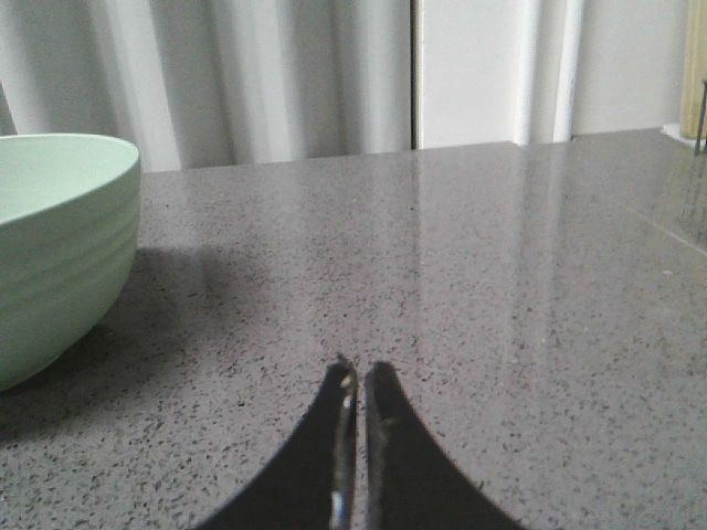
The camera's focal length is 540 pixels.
How far in the gripper's pointing direction does the green bowl at (72, 170) lie beyond the fingertips, in mm? Use a full sentence.
Answer: The forward offset of the green bowl at (72, 170) from the gripper's fingertips along the tool axis is 240 millimeters.
What left/right and up/down correction puts the green bowl at (72, 170) dead ahead of the jaws, in mm? Use a full sentence.
Answer: Centering the claw on the green bowl at (72, 170) means moving it 175 millimeters left and 0 millimeters up.
